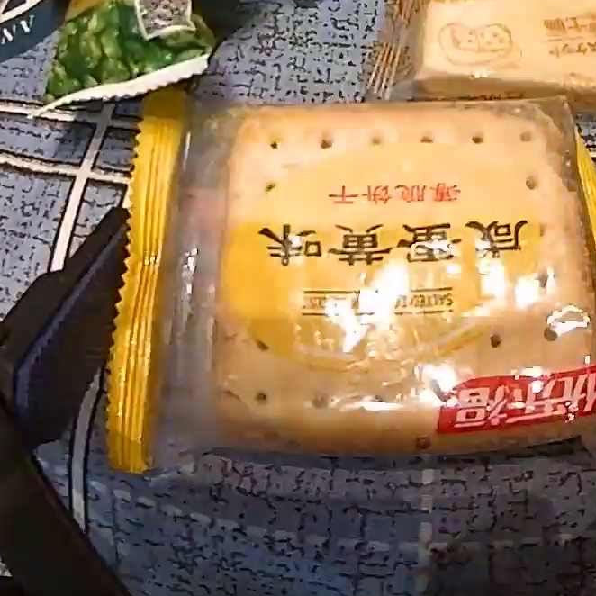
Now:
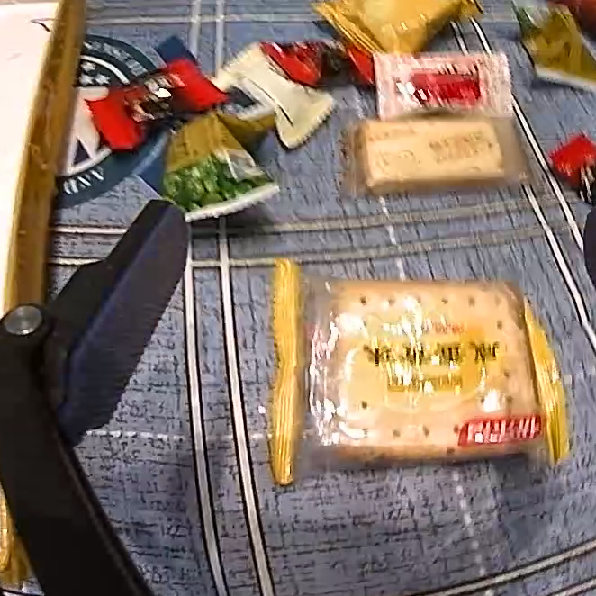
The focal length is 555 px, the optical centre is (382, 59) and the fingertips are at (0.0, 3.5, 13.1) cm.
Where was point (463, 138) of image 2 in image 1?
out of view
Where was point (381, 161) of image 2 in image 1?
[448, 38]
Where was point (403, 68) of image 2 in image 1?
out of view
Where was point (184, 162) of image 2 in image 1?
[86, 4]
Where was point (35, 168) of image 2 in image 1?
out of view
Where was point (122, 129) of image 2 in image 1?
out of view
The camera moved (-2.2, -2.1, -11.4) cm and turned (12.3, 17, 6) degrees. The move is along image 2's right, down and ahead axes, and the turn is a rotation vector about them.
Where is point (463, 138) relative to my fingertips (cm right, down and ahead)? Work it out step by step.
Same point in image 1: out of view, so can't triangulate
Estimated depth ≈ 25.8 cm
Right of the camera = (x − centre x) × depth / focal length = (463 − 382) × 25.8 / 555 = 3.8 cm
Down from the camera = (y − centre y) × depth / focal length = (138 − 59) × 25.8 / 555 = 3.7 cm
Offset = (right, down, depth) − fingertips = (3.8, 3.7, 25.8) − (0.0, 3.5, 13.1) = (3.8, 0.2, 12.7) cm
Is that point where the fingertips would close? no
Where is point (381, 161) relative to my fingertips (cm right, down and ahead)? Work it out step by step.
Same point in image 1: (448, 38)
Lens distortion: small
Without the rotation = (448, 38) rotated by (-12.3, -17, -6) degrees = (285, 161)
Parallax in x = 285 − 381 = -96 px
Pixels from centre = 285 − 382 = -97 px
Depth = (focal length × move right − pixels from centre × move ahead) / parallax = (555 × (-2.2) − (-97) × (-11.4)) / (-96) = (-1221 − 1105.8) / (-96) = -2326.8 / (-96) = 24.2 cm
Right of the camera = (x − centre x) × depth / focal length = (381 − 382) × 24.2 / 555 = 0.0 cm
Down from the camera = (y − centre y) × depth / focal length = (161 − 59) × 24.2 / 555 = 4.4 cm
Offset = (right, down, depth) − fingertips = (0.0, 4.4, 24.2) − (0.0, 3.5, 13.1) = (0.0, 0.9, 11.1) cm
Is that point where the fingertips would close? no
